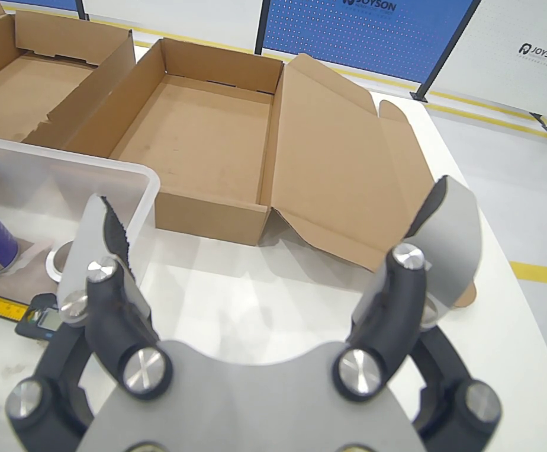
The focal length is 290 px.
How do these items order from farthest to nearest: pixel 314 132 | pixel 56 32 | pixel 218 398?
pixel 56 32, pixel 314 132, pixel 218 398

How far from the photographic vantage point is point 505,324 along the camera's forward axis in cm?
32.9

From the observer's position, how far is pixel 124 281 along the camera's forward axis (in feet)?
0.256

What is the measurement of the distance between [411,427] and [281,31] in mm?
2518

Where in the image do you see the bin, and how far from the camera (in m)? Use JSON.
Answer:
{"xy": [58, 175], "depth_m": 0.230}

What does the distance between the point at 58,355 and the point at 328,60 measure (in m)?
2.593

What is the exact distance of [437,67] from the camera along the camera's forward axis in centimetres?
214.6

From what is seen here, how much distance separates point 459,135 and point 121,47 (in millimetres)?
2358

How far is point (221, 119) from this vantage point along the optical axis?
423mm

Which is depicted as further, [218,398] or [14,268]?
[14,268]

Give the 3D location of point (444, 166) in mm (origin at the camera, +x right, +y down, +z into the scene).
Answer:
(285, -98, 470)

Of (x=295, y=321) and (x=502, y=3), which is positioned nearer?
(x=295, y=321)

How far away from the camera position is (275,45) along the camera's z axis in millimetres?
2121

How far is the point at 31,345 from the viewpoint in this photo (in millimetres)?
223

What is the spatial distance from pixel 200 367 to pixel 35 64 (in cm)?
60.2

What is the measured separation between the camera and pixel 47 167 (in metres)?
0.224

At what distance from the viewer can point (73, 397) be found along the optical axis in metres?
0.072

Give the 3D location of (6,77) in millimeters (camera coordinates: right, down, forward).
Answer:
(-426, -229, 377)
